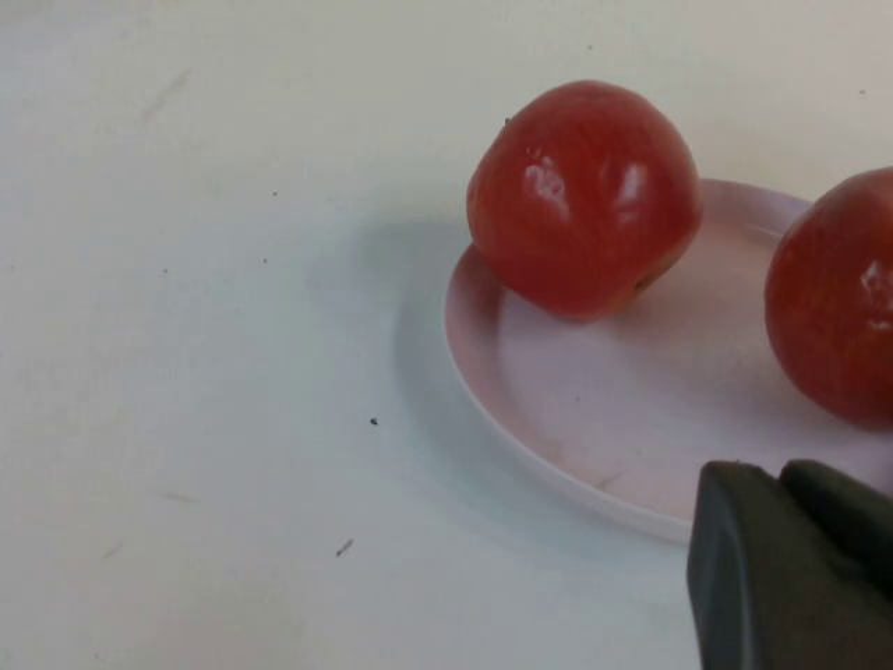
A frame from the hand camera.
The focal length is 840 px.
After spinning the image half a turn, is the shiny red apple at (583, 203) on the right-hand side?
[A] yes
[B] no
B
Which half of the photo could be discarded by mistake without losing the shiny red apple, right or left?
[A] right
[B] left
B
